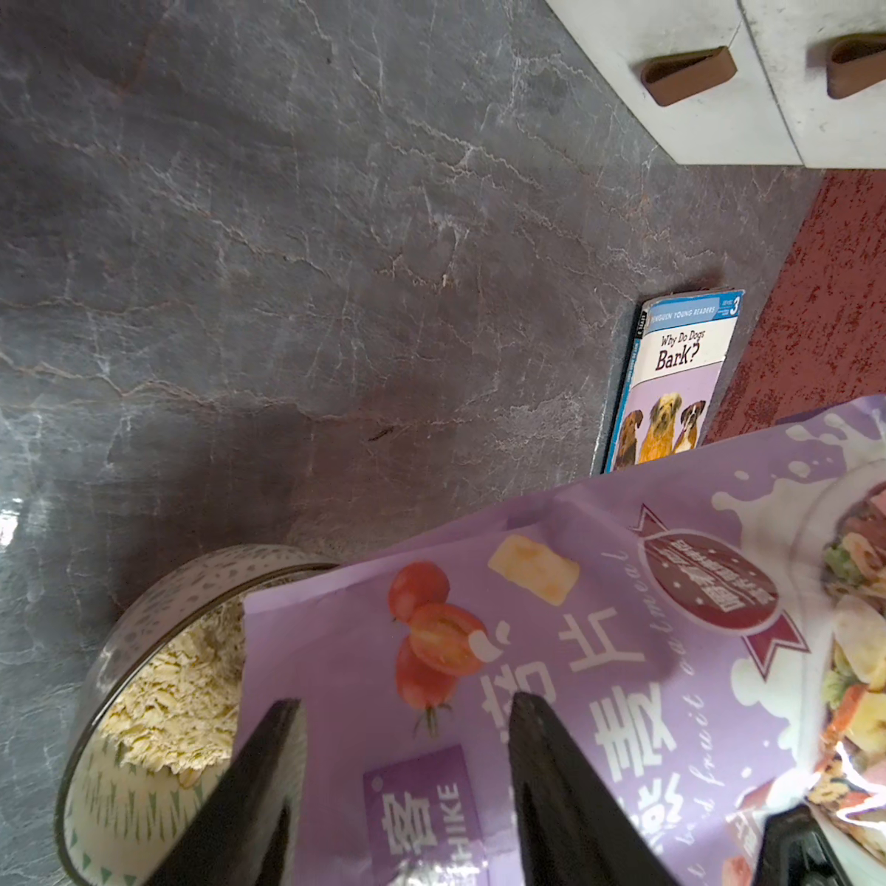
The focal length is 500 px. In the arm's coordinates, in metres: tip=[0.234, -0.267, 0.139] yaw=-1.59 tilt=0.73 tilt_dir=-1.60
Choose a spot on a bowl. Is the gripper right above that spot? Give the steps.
Bowl: pixel (165, 607)
Going straight down, the gripper lands at: (171, 461)
Gap right in the image ≈ -0.022 m
Gap up in the image ≈ -0.019 m
Image right, in the arm's axes = (cos(yaw), sin(yaw)) = (cos(-1.59), sin(-1.59)) = (-0.019, -1.000)
Image up, in the arm's axes = (-sin(yaw), cos(yaw)) = (1.000, -0.019)
Move = gap right × image right + gap up × image up = -0.022 × (-0.019, -1.000) + (-0.019) × (1.000, -0.019) = (-0.019, 0.022) m
Target = tip + move = (0.234, -0.267) + (-0.019, 0.022) = (0.215, -0.245) m
Distance to move = √((-0.019)² + 0.022²) = 0.029 m
Lined up (within 0.02 m)? 0.029 ≥ 0.02, so no
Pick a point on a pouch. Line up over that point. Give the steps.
Pouch: pixel (625, 652)
Going straight down, the gripper lands at: (171, 461)
Gap right in the image ≈ 0.060 m
Gap up in the image ≈ -0.016 m
Image right, in the arm's axes = (cos(yaw), sin(yaw)) = (cos(-1.59), sin(-1.59)) = (-0.019, -1.000)
Image up, in the arm's axes = (-sin(yaw), cos(yaw)) = (1.000, -0.019)
Move = gap right × image right + gap up × image up = 0.060 × (-0.019, -1.000) + (-0.016) × (1.000, -0.019) = (-0.017, -0.060) m
Target = tip + move = (0.234, -0.267) + (-0.017, -0.060) = (0.217, -0.327) m
Distance to move = √((-0.017)² + (-0.060)²) = 0.062 m
Lined up before the move (within 0.02 m)? 0.062 ≥ 0.02, so no
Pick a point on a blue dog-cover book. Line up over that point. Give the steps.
Blue dog-cover book: pixel (675, 376)
Going straight down, the gripper lands at: (171, 461)
Gap right in the image ≈ 0.411 m
Gap up in the image ≈ -0.068 m, ignoring height (the point only appears above the landing spot because of the viewpoint)
Image right, in the arm's axes = (cos(yaw), sin(yaw)) = (cos(-1.59), sin(-1.59)) = (-0.019, -1.000)
Image up, in the arm's axes = (-sin(yaw), cos(yaw)) = (1.000, -0.019)
Move = gap right × image right + gap up × image up = 0.411 × (-0.019, -1.000) + (-0.068) × (1.000, -0.019) = (-0.076, -0.410) m
Target = tip + move = (0.234, -0.267) + (-0.076, -0.410) = (0.158, -0.677) m
Distance to move = √((-0.076)² + (-0.410)²) = 0.417 m
Lined up before the move (within 0.02 m)? 0.417 ≥ 0.02, so no
